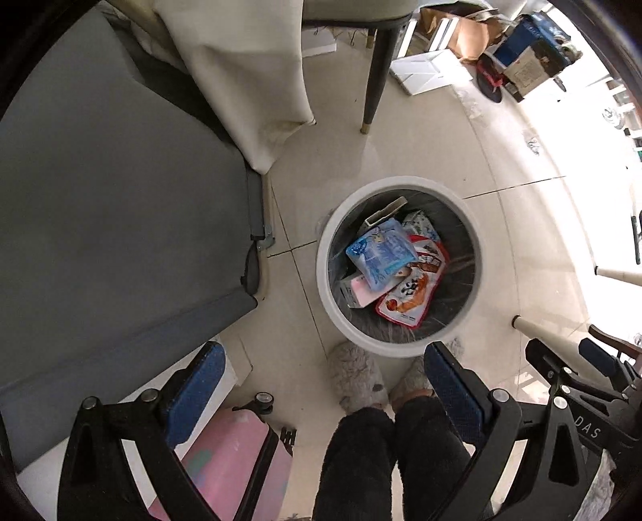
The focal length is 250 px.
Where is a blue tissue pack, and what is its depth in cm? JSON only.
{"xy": [381, 252], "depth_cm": 34.2}
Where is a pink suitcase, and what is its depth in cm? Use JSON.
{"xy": [224, 461], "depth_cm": 35.1}
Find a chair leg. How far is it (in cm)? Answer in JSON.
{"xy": [375, 92], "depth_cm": 34.8}
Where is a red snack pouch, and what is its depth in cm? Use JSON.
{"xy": [413, 292], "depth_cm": 39.3}
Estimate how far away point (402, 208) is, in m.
0.369
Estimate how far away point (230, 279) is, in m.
0.427
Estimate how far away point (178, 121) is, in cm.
22.4
